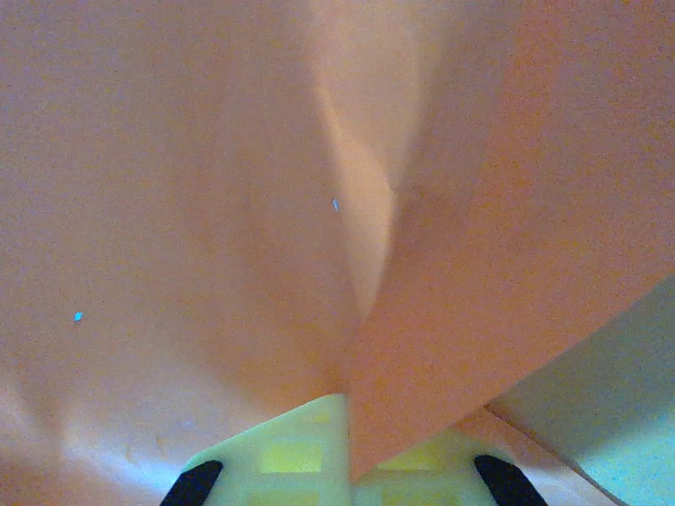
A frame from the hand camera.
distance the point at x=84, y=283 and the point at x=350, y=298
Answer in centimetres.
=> 7.4 centimeters
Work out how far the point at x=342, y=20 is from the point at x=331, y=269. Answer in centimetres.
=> 4.8 centimeters
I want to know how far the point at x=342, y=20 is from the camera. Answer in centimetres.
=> 7.4 centimeters
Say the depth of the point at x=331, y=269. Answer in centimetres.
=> 8.9 centimeters
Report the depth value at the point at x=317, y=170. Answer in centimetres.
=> 8.4 centimeters
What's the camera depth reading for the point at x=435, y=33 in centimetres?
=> 6.9 centimeters
